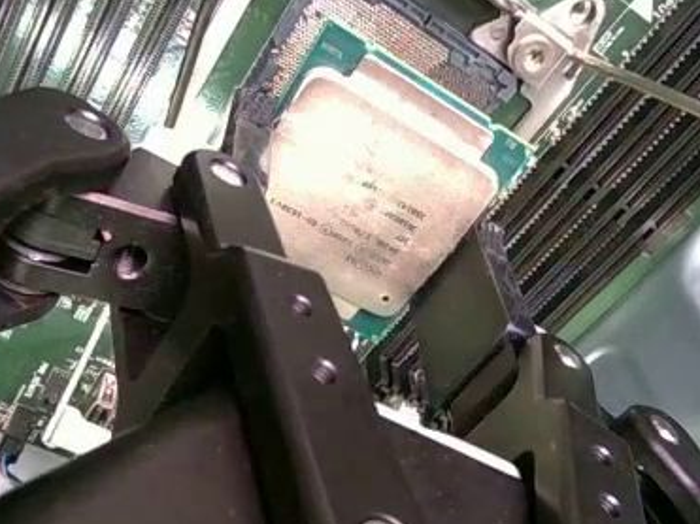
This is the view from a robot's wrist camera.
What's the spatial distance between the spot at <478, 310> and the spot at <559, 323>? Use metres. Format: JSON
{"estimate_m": 0.076}
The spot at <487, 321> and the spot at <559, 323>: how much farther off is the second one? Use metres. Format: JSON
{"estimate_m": 0.071}
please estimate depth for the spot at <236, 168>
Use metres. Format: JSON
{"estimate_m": 0.121}
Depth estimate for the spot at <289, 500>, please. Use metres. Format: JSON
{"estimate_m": 0.067}
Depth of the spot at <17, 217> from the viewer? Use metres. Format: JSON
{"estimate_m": 0.099}
